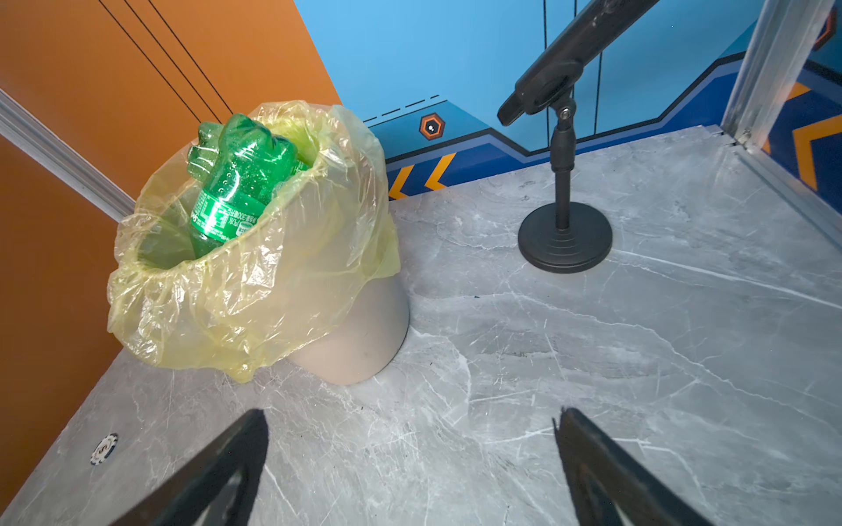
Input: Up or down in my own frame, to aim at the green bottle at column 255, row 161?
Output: Looks like up.
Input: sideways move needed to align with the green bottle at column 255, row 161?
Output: Close to 129 mm left.
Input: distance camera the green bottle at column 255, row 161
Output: About 251 mm.
